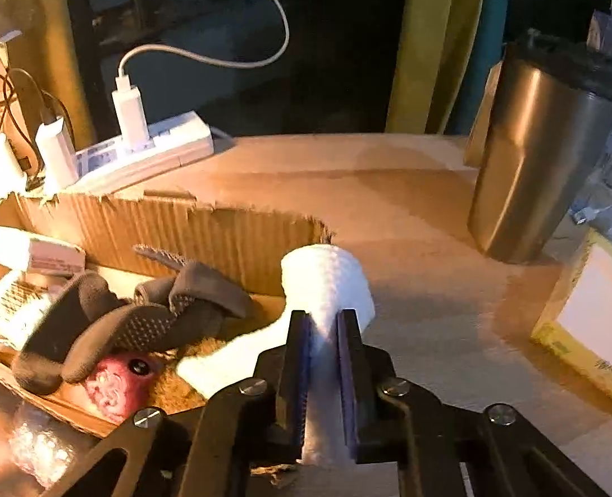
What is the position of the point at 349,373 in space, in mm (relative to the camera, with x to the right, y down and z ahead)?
(11, 33, 86)

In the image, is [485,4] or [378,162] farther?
[485,4]

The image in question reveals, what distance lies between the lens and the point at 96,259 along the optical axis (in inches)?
9.15

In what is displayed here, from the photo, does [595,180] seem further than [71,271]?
Yes

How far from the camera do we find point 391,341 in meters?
0.20

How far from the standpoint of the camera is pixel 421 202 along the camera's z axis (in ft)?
0.97

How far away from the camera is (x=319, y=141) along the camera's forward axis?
37.0 cm

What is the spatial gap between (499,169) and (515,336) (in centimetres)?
11.6

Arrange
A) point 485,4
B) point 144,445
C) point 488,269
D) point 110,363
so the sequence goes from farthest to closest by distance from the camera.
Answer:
1. point 485,4
2. point 488,269
3. point 110,363
4. point 144,445

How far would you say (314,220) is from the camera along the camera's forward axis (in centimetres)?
17.9

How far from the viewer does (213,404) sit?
2.92 inches

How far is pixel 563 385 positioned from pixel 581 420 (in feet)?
0.10

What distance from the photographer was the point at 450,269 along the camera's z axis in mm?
242

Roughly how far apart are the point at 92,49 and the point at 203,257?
1.508 ft

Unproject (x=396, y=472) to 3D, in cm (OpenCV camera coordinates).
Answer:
(4.5, 11.8, 15.0)

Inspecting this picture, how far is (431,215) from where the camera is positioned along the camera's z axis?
28.3 cm

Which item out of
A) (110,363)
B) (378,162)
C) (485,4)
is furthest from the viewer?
(485,4)

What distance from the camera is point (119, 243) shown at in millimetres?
216

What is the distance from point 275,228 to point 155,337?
0.299 feet

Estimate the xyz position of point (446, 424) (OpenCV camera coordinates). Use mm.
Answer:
(30, 39, 64)

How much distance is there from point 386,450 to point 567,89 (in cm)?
19.6

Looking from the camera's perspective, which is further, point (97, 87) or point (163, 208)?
point (97, 87)

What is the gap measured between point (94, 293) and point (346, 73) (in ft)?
2.35
